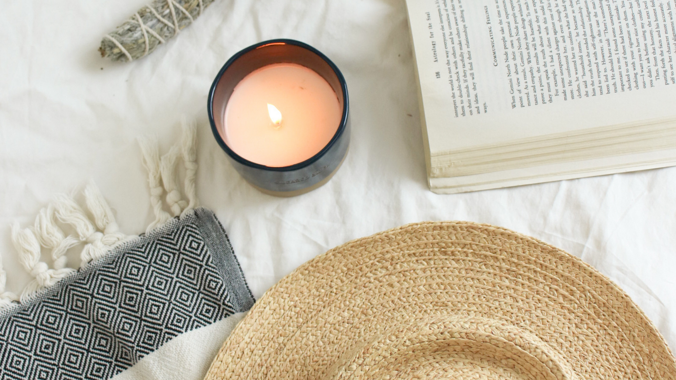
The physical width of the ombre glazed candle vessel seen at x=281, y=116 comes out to 9.1 centimeters.
